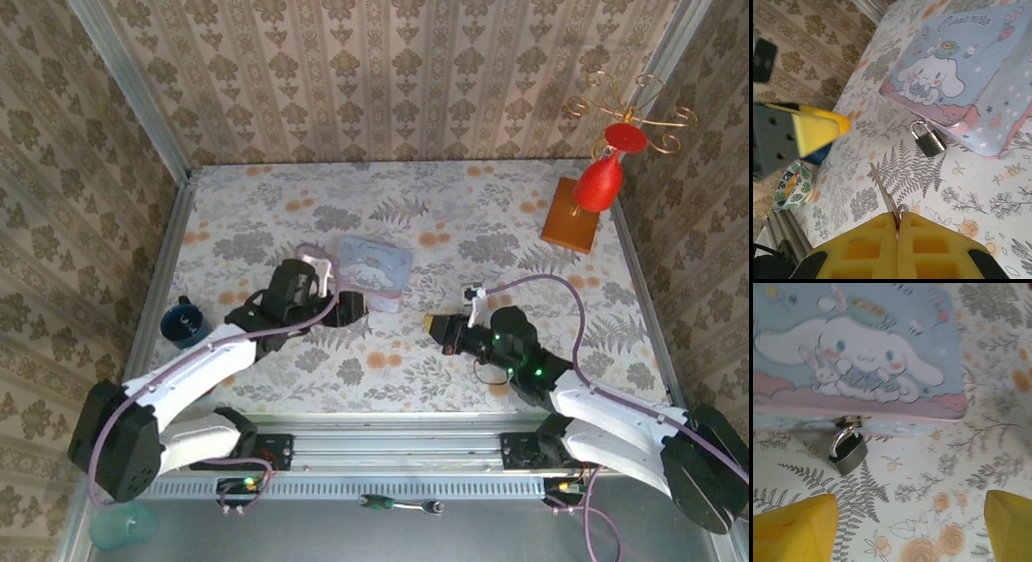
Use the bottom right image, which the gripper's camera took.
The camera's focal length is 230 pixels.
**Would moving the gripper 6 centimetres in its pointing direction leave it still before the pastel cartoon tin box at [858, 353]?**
Yep

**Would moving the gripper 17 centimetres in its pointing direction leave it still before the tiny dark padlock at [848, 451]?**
Nope

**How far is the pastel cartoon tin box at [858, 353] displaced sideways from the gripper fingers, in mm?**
35 left

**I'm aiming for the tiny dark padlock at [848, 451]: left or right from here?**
left

